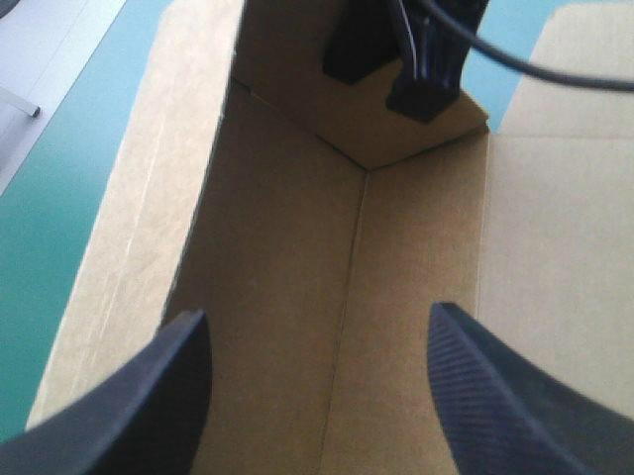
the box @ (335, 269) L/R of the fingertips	right
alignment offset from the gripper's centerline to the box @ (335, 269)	right by 1.7cm, then down by 9.3cm
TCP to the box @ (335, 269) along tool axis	21.8cm
